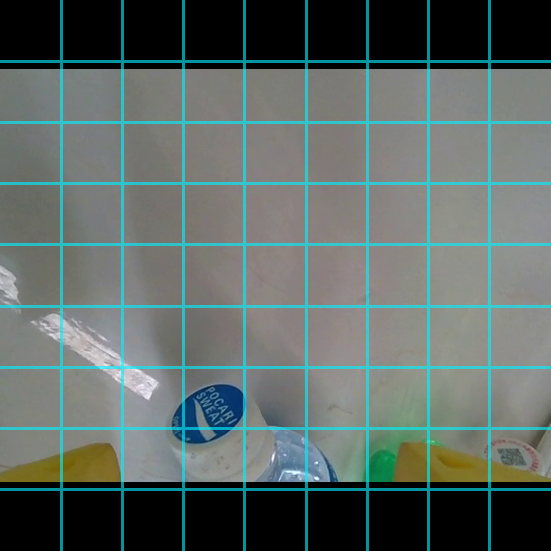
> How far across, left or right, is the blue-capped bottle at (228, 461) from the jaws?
0.7 centimetres left.
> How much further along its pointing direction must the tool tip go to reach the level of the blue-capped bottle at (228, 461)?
Approx. 1.8 centimetres.
